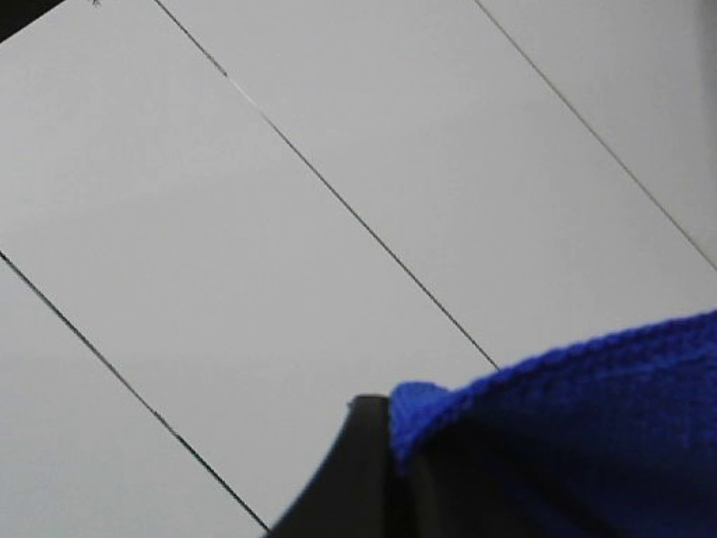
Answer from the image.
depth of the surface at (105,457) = 37.6 inches
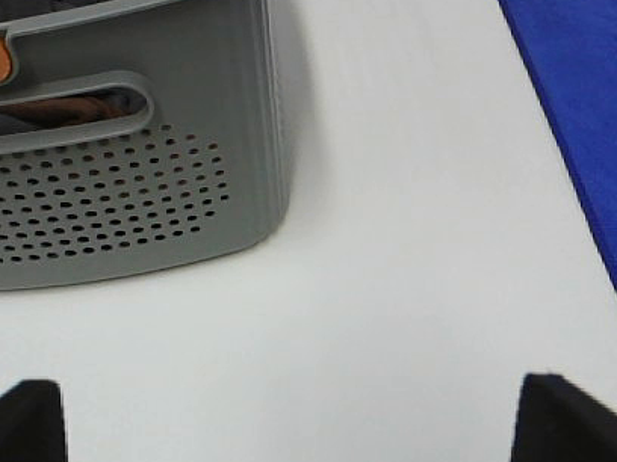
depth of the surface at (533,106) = 20.9 inches
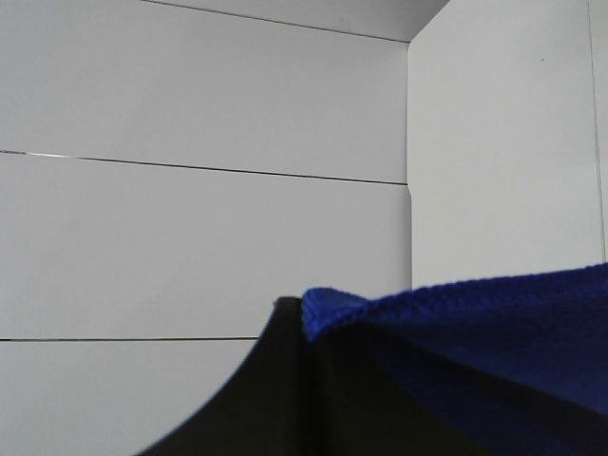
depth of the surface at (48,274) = 41.3 inches
